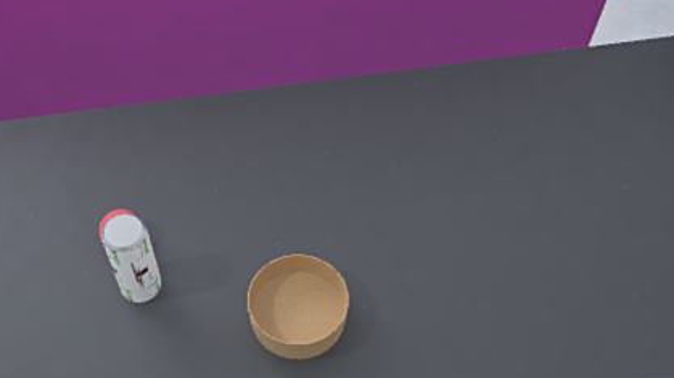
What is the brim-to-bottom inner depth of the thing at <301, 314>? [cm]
3.9 centimetres

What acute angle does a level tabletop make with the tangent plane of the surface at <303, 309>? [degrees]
0°

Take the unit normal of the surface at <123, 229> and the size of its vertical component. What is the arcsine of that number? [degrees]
90°

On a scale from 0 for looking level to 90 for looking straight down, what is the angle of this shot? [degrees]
54°

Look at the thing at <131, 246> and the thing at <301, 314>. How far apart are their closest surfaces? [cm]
12.2 centimetres

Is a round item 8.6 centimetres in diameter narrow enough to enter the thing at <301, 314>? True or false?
true

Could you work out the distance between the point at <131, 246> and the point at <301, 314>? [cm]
23.6 centimetres

